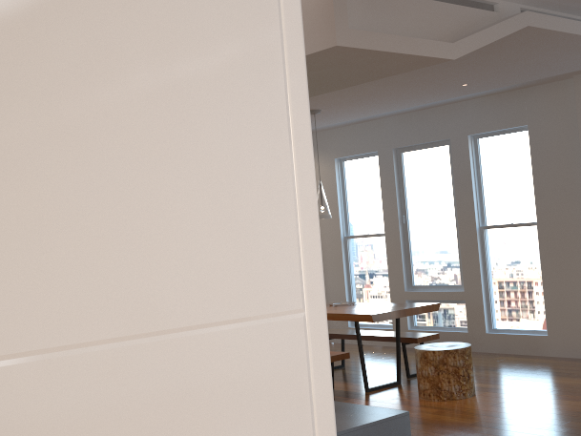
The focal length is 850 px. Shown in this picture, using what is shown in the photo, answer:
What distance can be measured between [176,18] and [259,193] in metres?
0.19

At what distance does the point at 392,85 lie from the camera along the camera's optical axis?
6.68 meters

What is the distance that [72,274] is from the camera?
27.8 inches

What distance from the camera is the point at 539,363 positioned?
823 cm

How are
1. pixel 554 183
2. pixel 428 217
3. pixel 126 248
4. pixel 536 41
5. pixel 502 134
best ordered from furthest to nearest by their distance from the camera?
pixel 428 217
pixel 502 134
pixel 554 183
pixel 536 41
pixel 126 248

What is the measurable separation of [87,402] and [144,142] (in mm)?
232

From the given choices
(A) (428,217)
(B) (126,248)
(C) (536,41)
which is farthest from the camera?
(A) (428,217)

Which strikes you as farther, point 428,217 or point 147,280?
point 428,217

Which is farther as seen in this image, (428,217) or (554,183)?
(428,217)

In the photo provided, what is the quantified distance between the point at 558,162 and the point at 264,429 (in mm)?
8019

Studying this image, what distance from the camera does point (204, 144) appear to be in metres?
0.81

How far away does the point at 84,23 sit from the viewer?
73 centimetres

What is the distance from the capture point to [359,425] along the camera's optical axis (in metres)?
4.56

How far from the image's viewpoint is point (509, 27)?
485cm

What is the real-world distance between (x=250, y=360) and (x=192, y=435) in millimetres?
93

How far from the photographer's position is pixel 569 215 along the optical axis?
27.3 feet

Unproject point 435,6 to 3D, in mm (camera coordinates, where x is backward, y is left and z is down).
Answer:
(-4627, -795, -1162)

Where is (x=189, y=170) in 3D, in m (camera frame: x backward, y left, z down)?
(-0.79, 0.10, -0.04)

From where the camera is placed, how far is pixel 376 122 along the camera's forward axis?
10.1m

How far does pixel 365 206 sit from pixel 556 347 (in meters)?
2.99

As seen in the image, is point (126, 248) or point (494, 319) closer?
point (126, 248)

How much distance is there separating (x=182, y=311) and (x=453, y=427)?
5433mm

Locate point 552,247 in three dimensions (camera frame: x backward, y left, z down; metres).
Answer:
(-8.46, -2.60, 0.29)
